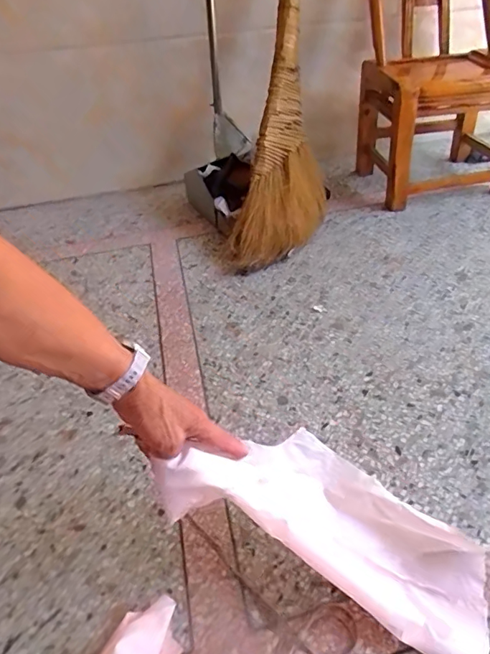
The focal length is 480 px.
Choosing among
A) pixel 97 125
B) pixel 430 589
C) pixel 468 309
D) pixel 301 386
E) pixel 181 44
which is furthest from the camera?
pixel 97 125

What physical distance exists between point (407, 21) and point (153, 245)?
2.921ft

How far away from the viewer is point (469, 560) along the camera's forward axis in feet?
1.938

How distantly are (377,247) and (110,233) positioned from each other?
70.0cm

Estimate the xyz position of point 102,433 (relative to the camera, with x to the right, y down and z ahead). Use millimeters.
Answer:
(-228, 173, 821)

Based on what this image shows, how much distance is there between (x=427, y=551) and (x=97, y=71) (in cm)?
136.4

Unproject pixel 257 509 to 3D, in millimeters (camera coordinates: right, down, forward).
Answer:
(17, 202, 545)

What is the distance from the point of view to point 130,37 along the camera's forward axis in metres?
1.229

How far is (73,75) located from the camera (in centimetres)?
132.8

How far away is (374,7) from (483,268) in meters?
0.707

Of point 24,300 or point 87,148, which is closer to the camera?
point 24,300

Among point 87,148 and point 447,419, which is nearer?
point 447,419

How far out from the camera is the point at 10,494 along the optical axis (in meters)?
0.760

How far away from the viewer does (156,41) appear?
1.226 metres

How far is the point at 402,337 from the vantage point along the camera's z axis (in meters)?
0.899

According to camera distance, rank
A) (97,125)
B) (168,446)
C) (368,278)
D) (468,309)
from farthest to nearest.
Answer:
1. (97,125)
2. (368,278)
3. (468,309)
4. (168,446)

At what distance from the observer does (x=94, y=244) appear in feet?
4.207

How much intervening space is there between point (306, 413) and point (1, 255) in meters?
0.552

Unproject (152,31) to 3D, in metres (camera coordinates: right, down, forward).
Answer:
(-0.231, -0.748, 1.207)

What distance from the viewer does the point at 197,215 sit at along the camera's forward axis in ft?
4.304

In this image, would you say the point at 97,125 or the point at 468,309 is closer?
the point at 468,309

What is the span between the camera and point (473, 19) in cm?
139.9

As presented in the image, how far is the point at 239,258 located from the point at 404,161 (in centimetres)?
49.2
